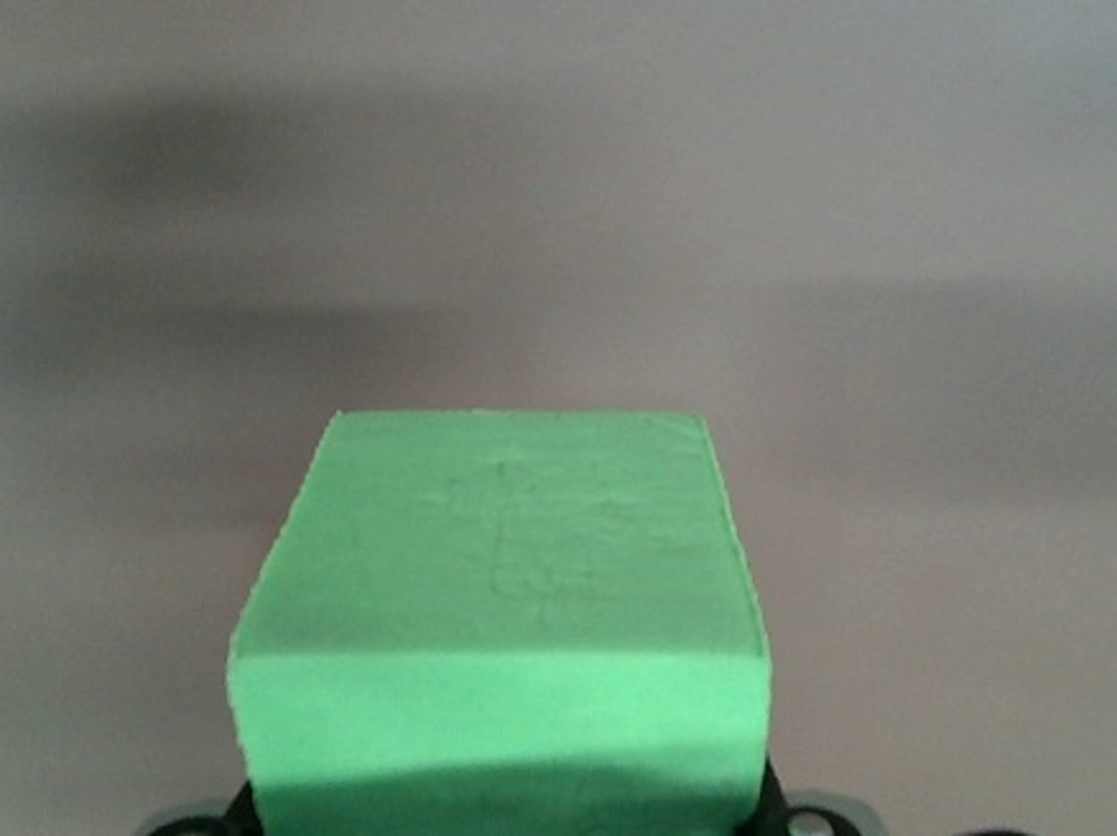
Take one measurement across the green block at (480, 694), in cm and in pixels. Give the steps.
Physical size ≈ 5.5 cm
Opposite edges: (230, 694), (766, 694)
Size in pixels = 766 − 230 = 536 px
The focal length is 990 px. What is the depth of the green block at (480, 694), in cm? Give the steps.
Distance from the camera = focal length × physical size / size in pixels = 990 × 5.5 / 536 = 10.2 cm
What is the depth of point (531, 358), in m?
0.312
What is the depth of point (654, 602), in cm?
10.7
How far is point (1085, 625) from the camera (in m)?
0.336
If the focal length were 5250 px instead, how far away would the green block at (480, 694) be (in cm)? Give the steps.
Distance from the camera = focal length × physical size / size in pixels = 5250 × 5.5 / 536 = 53.9 cm
